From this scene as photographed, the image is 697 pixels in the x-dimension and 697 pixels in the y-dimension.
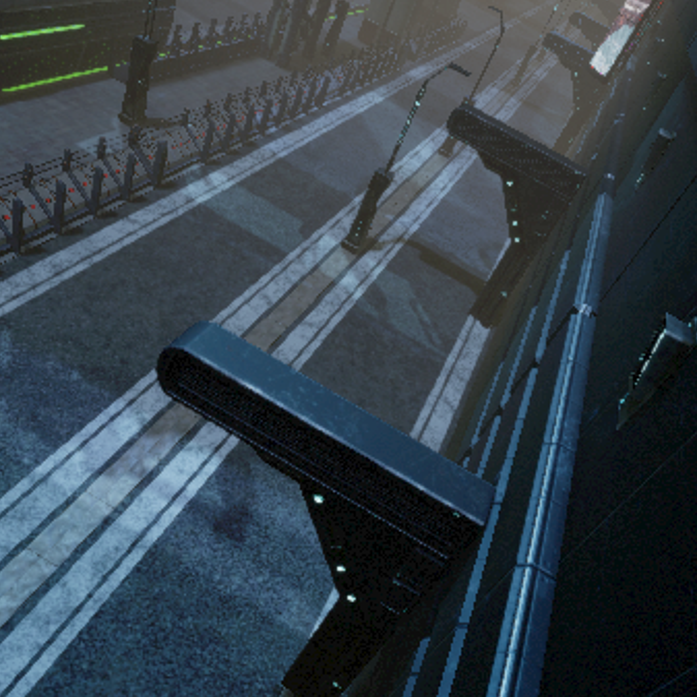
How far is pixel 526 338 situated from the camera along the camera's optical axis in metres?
11.0

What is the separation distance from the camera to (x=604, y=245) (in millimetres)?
10030

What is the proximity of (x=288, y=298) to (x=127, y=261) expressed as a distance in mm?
3797

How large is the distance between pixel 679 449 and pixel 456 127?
14.0m

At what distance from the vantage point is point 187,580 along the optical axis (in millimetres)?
10045

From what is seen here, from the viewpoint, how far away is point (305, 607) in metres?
10.4

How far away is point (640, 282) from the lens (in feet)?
22.2

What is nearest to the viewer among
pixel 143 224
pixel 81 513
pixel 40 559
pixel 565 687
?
pixel 565 687

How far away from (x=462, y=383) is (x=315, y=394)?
1019cm

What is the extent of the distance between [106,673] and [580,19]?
142 feet

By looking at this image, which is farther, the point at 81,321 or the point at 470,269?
the point at 470,269

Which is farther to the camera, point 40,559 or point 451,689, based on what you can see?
point 40,559

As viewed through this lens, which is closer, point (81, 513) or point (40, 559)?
point (40, 559)

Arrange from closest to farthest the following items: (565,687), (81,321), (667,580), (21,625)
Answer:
(667,580) < (565,687) < (21,625) < (81,321)

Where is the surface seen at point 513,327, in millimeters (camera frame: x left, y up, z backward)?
(-3312, 397, -13129)

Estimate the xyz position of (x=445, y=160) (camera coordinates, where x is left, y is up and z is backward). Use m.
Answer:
(-4.05, 7.74, -27.52)

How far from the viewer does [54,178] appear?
50.1ft

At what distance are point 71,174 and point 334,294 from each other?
22.2 ft

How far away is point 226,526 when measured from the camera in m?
11.0

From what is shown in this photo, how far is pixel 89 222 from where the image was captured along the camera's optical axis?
15.8 meters

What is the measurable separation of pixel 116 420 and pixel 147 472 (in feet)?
4.06

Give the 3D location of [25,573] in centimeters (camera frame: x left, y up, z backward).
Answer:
(449, -316, -926)

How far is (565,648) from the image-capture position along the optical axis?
3.79 metres
